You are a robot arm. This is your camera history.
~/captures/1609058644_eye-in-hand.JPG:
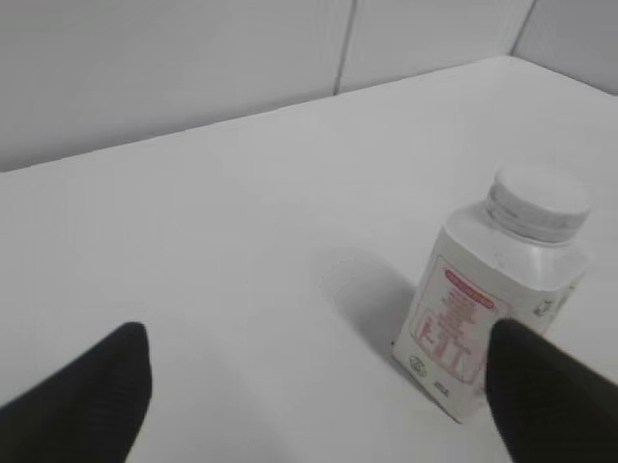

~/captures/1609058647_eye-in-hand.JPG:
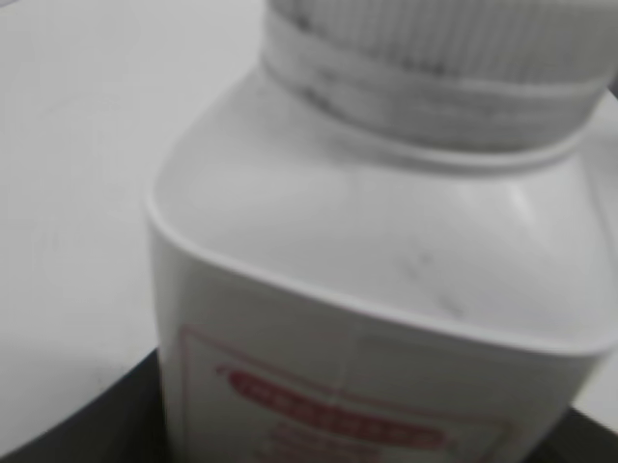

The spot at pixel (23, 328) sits 18 cm from the camera.
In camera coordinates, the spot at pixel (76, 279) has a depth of 20 cm.
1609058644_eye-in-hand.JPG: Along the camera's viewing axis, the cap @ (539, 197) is 22 cm out.
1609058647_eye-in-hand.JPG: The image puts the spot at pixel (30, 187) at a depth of 23 cm.
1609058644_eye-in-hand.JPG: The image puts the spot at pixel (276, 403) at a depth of 27 cm.
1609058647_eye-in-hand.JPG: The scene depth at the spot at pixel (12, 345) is 18 cm.
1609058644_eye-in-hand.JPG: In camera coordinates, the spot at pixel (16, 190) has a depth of 36 cm.
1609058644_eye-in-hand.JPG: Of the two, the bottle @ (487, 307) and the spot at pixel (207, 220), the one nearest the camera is the bottle @ (487, 307).
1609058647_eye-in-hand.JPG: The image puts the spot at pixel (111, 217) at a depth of 23 cm.
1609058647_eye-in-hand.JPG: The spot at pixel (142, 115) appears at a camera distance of 28 cm.
